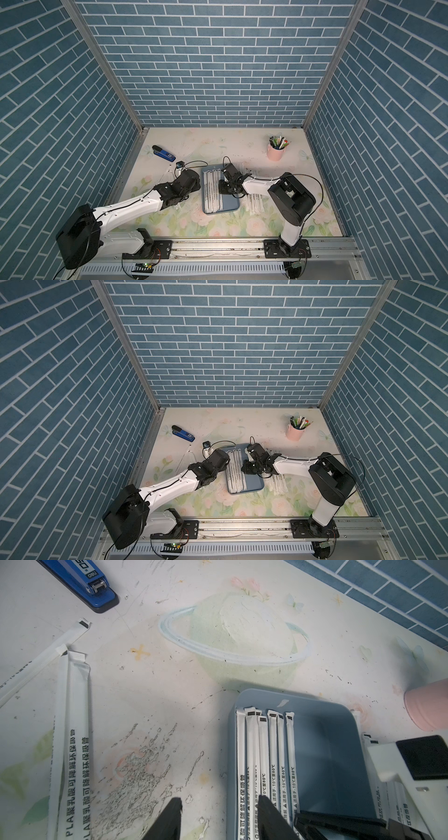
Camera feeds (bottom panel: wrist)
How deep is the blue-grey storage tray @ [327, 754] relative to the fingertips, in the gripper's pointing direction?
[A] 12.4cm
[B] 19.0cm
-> [A]
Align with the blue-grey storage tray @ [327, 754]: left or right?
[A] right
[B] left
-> [A]
